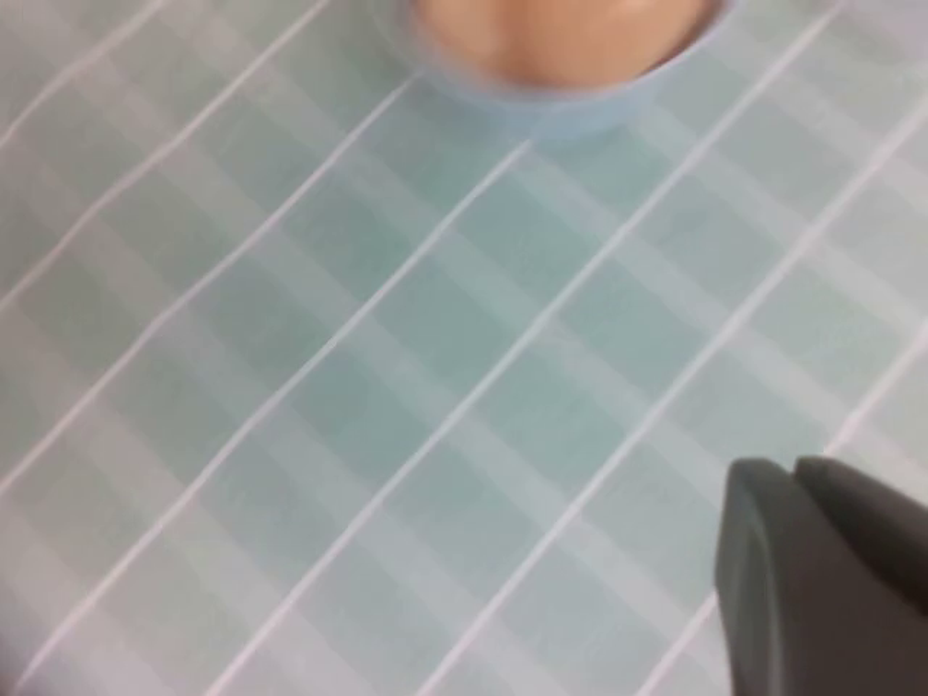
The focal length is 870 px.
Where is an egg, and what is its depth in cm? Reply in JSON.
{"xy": [569, 44], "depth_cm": 24.4}
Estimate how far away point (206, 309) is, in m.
0.301
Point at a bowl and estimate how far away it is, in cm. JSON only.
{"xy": [537, 112], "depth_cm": 27.3}
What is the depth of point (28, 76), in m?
0.332
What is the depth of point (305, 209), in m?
0.310
